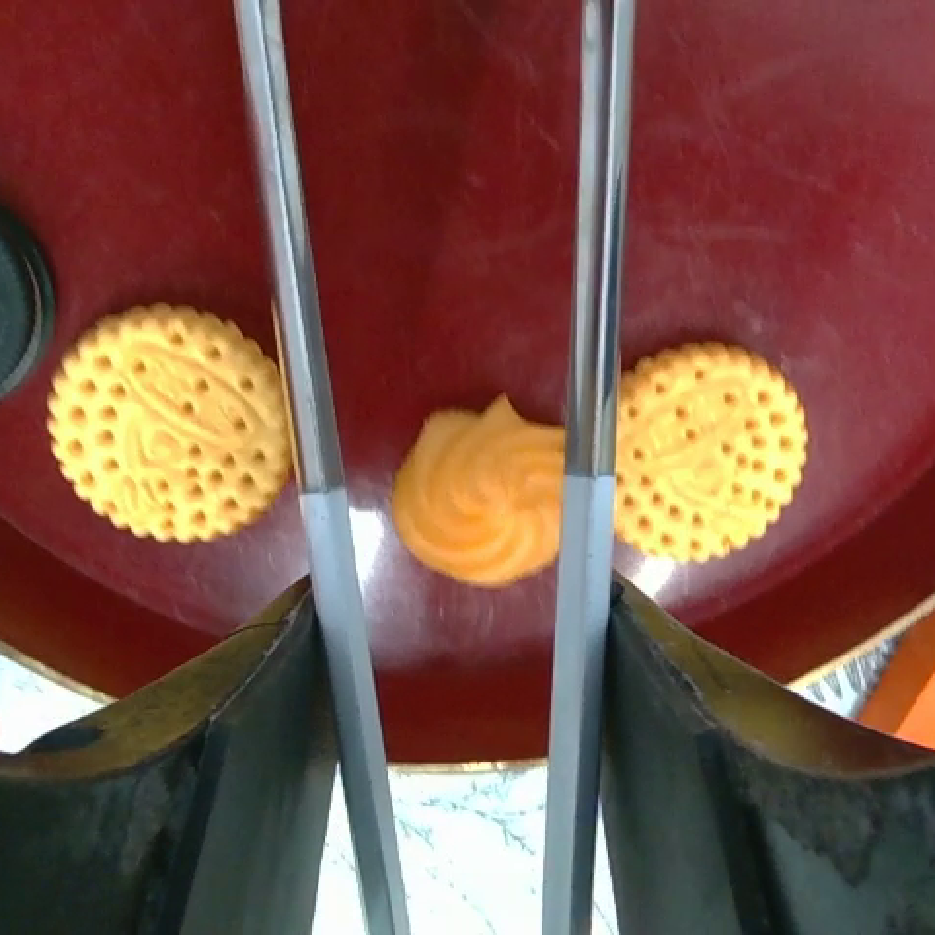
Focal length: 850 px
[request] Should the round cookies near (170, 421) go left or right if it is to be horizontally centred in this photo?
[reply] right
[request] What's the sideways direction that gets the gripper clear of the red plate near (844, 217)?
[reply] left
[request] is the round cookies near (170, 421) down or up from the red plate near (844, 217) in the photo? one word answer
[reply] down
